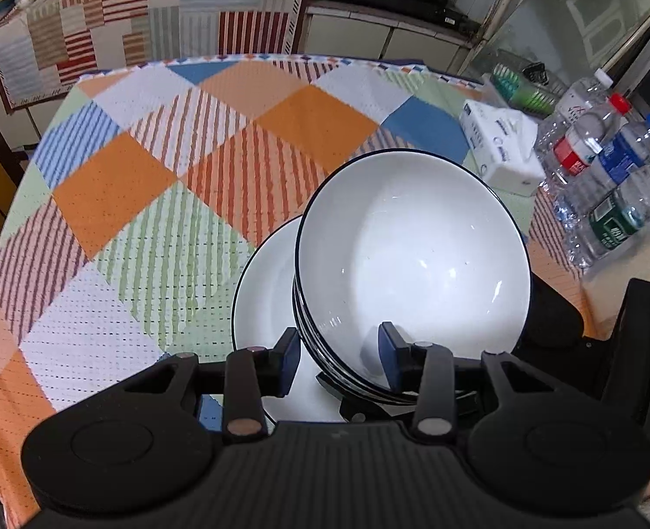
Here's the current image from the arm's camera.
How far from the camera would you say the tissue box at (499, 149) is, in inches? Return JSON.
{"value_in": 14.0}
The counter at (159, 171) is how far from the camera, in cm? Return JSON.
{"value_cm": 30.9}
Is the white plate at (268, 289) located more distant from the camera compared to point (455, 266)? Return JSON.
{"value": true}
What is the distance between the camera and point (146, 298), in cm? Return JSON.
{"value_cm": 25.1}
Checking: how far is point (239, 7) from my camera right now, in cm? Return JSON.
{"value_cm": 84.5}
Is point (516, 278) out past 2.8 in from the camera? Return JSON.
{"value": true}
